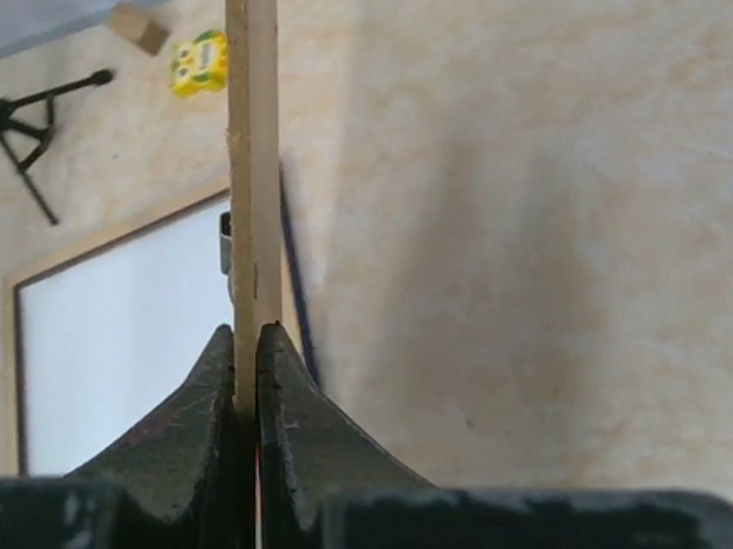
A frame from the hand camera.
| line length the spot at x=438, y=97 to the spot at x=478, y=90 (mm) | 30 |
| measured depth of the spot at x=478, y=90 (mm) | 532 |
| the spot at x=55, y=372 range from camera (mm) | 669 |
| the spot at x=685, y=55 ↔ the spot at x=55, y=372 distance (mm) | 584 |
| depth of the spot at x=491, y=257 (mm) | 504 |
| the spot at x=657, y=216 observed depth (mm) | 464 |
